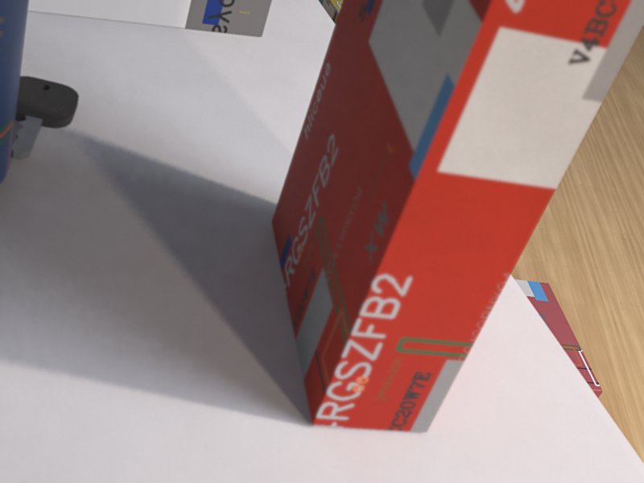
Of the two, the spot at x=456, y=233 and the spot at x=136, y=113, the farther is the spot at x=136, y=113.
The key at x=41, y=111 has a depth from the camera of 36.8 centimeters.
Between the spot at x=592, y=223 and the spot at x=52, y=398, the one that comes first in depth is the spot at x=52, y=398.
